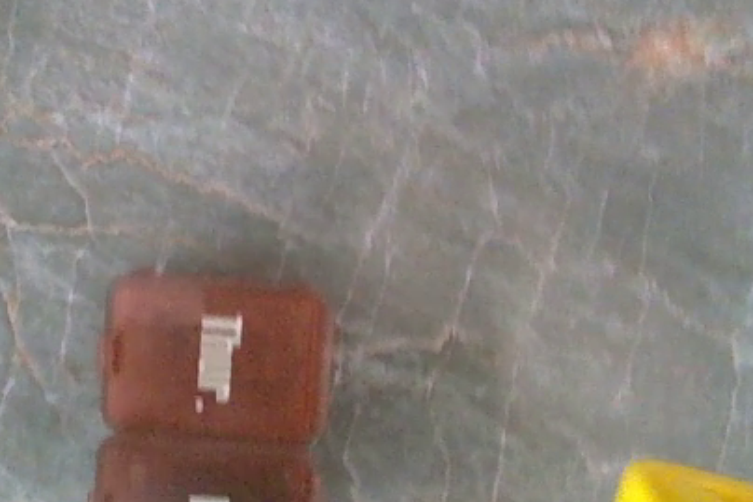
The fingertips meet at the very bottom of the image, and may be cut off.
Q1. Would the gripper still be short of the dark red pill organiser located at <213, 362> after advancing 60 millimeters in the direction it points? (Y/N)
A1. N

Q2. In the left-right direction, how far is the dark red pill organiser located at <213, 362> from the fingers in millimetres? Reply in plain English.
A2. Estimate: 10 millimeters left.

